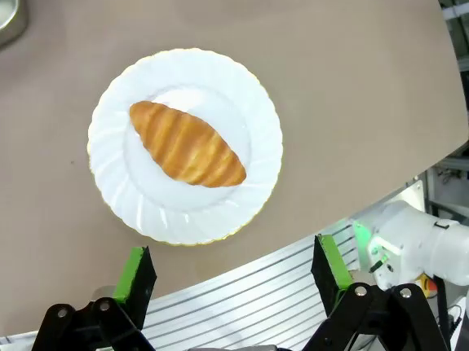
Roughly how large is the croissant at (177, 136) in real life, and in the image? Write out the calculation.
Real span ≈ 12.7 cm
Edge pixels: (147, 101), (220, 186)
Span in pixels = √((220 − 147)² + (186 − 101)²) = 112 px
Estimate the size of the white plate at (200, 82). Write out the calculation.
Real span ≈ 23.2 cm
Edge pixels: (87, 146), (281, 146)
Span in pixels = 281 − 87 = 194 px
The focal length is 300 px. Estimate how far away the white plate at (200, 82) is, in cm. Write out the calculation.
Distance from the camera = focal length × real span / span in pixels = 300 × 23.2 / 194 = 35.9 cm
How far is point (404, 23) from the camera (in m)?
0.416
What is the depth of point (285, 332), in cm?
55.7
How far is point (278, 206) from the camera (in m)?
0.379
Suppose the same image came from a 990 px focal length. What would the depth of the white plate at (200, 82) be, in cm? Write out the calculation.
Distance from the camera = focal length × real span / span in pixels = 990 × 23.2 / 194 = 118.4 cm
